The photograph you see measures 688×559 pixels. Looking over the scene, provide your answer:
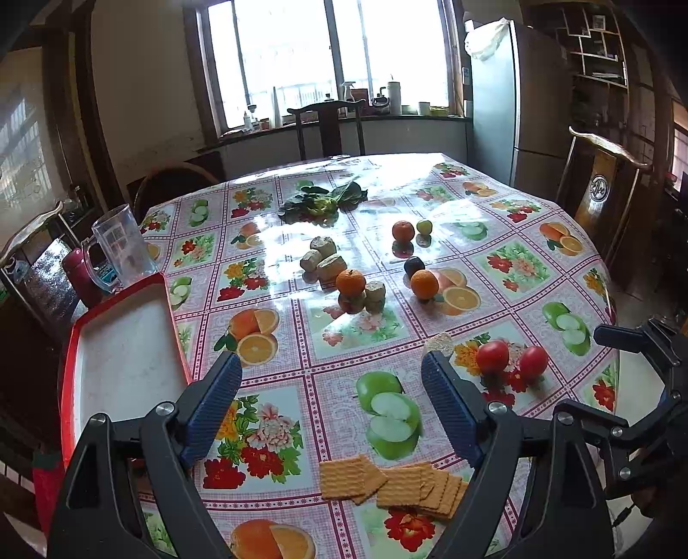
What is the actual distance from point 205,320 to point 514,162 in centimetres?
163.4

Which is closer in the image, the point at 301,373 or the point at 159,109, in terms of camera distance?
the point at 301,373

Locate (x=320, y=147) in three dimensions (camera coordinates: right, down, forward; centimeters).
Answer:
(-5.9, -83.5, 149.3)

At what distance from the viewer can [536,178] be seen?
112.5 cm

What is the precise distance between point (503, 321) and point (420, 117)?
67.46 inches

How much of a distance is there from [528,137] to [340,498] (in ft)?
5.563

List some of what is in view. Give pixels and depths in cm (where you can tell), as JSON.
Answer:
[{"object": "red tray", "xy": [124, 356], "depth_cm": 27.1}, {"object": "clear jug", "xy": [119, 249]}]

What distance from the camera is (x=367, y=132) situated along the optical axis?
1.497 metres

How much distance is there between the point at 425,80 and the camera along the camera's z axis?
1389 millimetres

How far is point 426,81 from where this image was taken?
4.558 ft

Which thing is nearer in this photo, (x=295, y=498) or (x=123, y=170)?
(x=295, y=498)

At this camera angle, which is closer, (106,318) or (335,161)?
(106,318)

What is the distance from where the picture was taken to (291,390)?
0.230 metres

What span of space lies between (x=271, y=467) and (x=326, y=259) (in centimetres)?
25.4

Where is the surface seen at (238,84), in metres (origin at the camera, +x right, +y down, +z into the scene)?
(-0.630, -1.350, 1.353)

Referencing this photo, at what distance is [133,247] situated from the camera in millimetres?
351

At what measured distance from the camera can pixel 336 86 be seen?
1413 mm

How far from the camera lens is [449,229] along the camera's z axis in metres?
0.414
